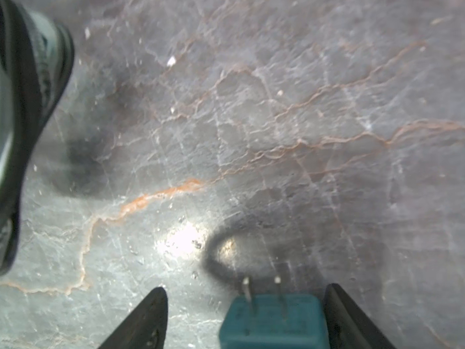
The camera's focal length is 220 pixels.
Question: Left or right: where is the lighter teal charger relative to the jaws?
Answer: Right.

